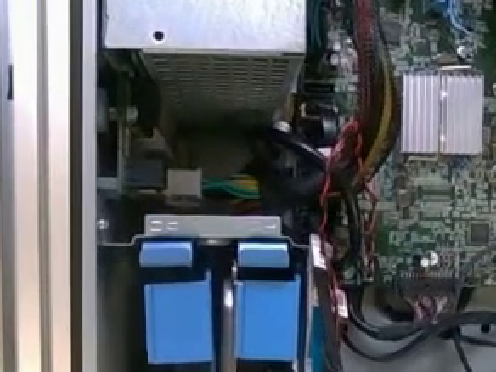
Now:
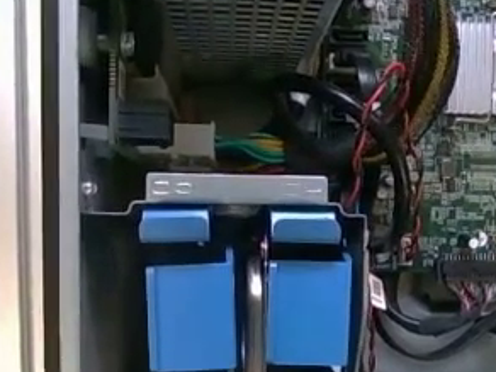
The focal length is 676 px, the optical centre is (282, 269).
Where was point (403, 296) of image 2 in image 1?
[367, 306]
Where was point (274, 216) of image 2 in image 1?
[240, 246]
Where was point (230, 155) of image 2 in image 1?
[214, 193]
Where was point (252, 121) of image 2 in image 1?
[237, 159]
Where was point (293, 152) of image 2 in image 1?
[266, 189]
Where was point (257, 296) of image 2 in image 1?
[229, 307]
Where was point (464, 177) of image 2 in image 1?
[418, 206]
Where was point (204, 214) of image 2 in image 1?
[188, 245]
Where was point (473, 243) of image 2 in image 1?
[424, 262]
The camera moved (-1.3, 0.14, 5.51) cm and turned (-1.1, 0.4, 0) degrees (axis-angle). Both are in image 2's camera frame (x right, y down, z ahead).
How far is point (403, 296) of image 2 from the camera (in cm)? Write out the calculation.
In image 1: (367, 306)
Lens distortion: small
Corrected for the turn = (367, 306) rotated by (1.1, -0.4, 0) degrees = (362, 293)
Shift in x = 362 − 403 = -41 px
Pixels from centre = 362 − 282 = 80 px
Depth = (focal length × move right − pixels from centre × move ahead) ÷ shift = (676 × (-1.3) − 80 × 5.51) ÷ (-41) = (-878.8 − 440.8) ÷ (-41) = -1319.6 ÷ (-41) = 32.2 cm
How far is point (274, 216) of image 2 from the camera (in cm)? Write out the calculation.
In image 1: (240, 246)
Lens distortion: small
Corrected for the turn = (240, 246) rotated by (1.1, -0.4, 0) degrees = (235, 233)
Shift in x = 235 − 274 = -39 px
Pixels from centre = 235 − 282 = -47 px
Depth = (focal length × move right − pixels from centre × move ahead) ÷ shift = (676 × (-1.3) − (-47) × 5.51) ÷ (-39) = (-878.8 − (-258.97)) ÷ (-39) = -619.83 ÷ (-39) = 15.9 cm
